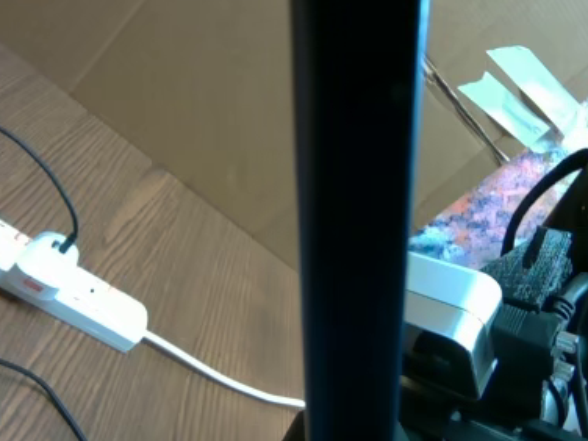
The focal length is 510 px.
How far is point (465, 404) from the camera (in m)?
0.184
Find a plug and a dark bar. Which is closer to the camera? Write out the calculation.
Plug: at (44, 266), depth: about 49.3 cm
Dark bar: at (360, 16), depth: about 4.1 cm
Depths: 4.1 < 49.3
Closer to the camera: dark bar
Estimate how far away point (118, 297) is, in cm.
57.7
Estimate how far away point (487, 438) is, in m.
0.174
